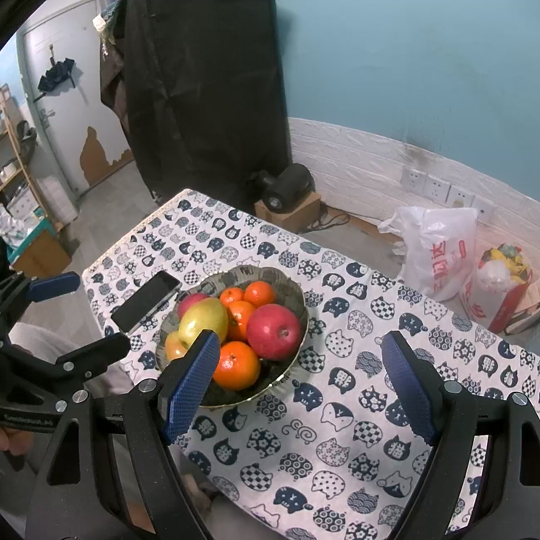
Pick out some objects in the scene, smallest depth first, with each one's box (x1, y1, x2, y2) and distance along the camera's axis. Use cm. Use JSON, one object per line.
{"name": "orange fruit", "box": [213, 341, 260, 391], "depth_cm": 29.7}
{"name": "red apple", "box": [246, 304, 302, 361], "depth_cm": 30.3}
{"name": "orange fruit", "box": [165, 331, 187, 361], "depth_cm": 31.2}
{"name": "orange fruit", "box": [227, 300, 257, 342], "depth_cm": 35.4}
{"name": "red apple", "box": [177, 292, 209, 320], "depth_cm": 37.2}
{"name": "orange fruit", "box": [243, 281, 276, 307], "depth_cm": 38.7}
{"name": "orange fruit", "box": [219, 287, 244, 307], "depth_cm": 40.3}
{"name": "glass fruit bowl", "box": [156, 265, 309, 408], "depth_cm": 41.2}
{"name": "black smartphone", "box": [111, 270, 181, 335], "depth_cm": 44.7}
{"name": "white plastic bag", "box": [378, 206, 478, 301], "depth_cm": 68.3}
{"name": "black cylindrical speaker", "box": [260, 163, 313, 214], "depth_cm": 94.0}
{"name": "cardboard box", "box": [255, 192, 321, 233], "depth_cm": 106.1}

